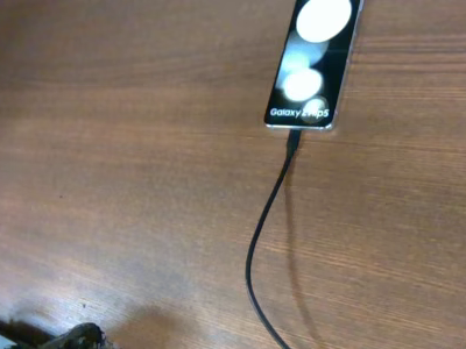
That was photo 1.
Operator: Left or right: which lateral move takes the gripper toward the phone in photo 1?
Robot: right
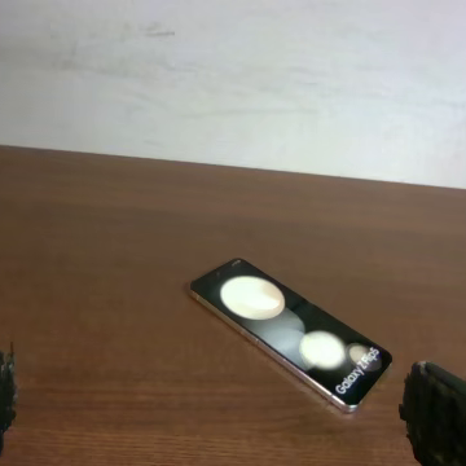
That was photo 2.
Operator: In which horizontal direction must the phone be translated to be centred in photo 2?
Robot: left
